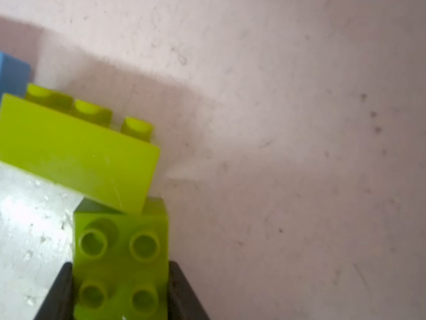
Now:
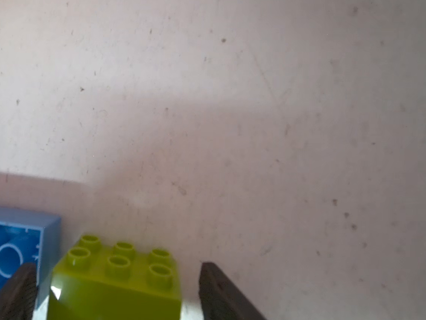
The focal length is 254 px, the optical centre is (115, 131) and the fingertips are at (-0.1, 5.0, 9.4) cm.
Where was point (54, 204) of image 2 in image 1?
[26, 54]
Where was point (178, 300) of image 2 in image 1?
[155, 152]
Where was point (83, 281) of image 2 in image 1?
[37, 106]
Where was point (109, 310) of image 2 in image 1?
[65, 149]
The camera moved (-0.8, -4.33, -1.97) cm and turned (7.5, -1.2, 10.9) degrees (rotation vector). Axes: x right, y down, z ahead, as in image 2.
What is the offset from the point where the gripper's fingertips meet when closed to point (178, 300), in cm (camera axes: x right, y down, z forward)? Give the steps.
Same point in image 1: (155, 152)
Lens distortion: small
Corrected for the turn = (155, 152) rotated by (-7.5, 1.2, -10.9) degrees = (168, 177)
Parallax in y = 177 − 300 = -123 px
Pixels from centre = 177 − 131 = 46 px
Depth = (focal length × move down − pixels from centre × move ahead) ÷ parallax = (254 × (-4.33) − 46 × (-1.97)) ÷ (-123) = (-1099.82 − (-90.62)) ÷ (-123) = -1009.2 ÷ (-123) = 8.2 cm
Right of the camera ≈ 2.1 cm
Down from the camera ≈ 5.1 cm
From the fingertips = (right, down, depth) − fingertips = (2.1, 5.1, 8.2) − (-0.1, 5.0, 9.4) = (2.2, 0.1, -1.2) cm
If I closed now, would that point be between the fingertips? maybe
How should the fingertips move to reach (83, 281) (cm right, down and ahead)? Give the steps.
Same point in image 1: (37, 106)
Lens distortion: small, but non-square pixels can throw off triangulation
Depth by eye ≈ 9.5 cm
Right of the camera ≈ -1.2 cm
Down from the camera ≈ 5.3 cm
From the fingertips = (right, down, depth) − fingertips = (-1.2, 5.3, 9.5) − (-0.1, 5.0, 9.4) = (-1.1, 0.3, 0.1) cm
If I closed now, would that point be between the fingertips? yes
